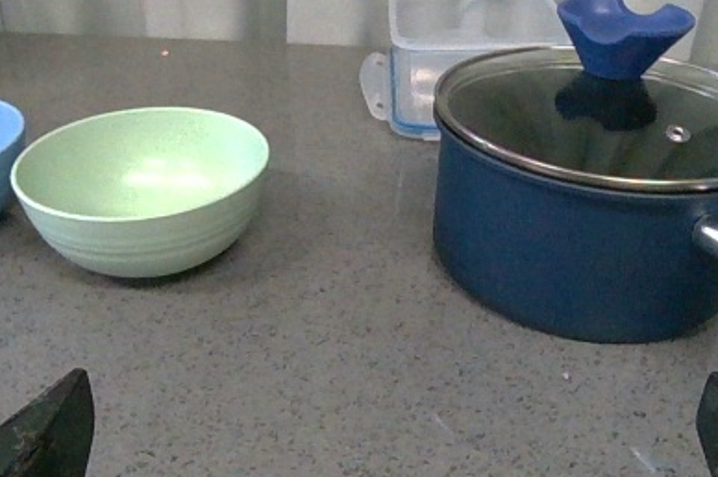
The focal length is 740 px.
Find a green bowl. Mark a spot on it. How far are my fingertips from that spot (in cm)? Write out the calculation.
Where the fingertips would meet: pixel (378, 390), depth: about 10.0 cm
Green bowl: pixel (137, 193), depth: about 44.2 cm
Ahead = object depth - fingertip depth = 44.2 - 10.0 = 34.2 cm
Right of the fingertips: about -11.8 cm
Down from the fingertips: about -4.2 cm
Distance = sqrt(ahead^2 + right^2 + down^2) = sqrt(34.2^2 + (-11.8)^2 + (-4.2)^2) = 36.4 cm
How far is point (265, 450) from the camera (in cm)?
29.1
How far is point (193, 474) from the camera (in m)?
0.282
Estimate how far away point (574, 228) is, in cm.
31.4
